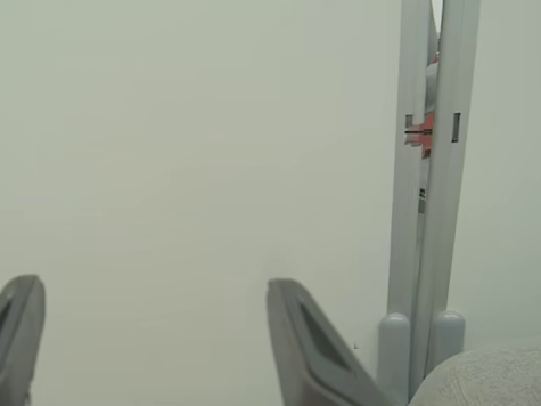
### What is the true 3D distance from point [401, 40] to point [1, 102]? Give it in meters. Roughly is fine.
0.49 meters

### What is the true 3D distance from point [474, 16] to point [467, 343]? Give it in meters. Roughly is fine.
0.41 meters

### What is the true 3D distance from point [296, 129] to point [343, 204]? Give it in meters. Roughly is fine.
0.11 meters

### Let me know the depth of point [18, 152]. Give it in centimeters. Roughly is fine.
70 centimeters

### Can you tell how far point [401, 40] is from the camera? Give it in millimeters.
703 millimeters

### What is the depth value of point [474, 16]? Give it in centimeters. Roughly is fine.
70 centimeters

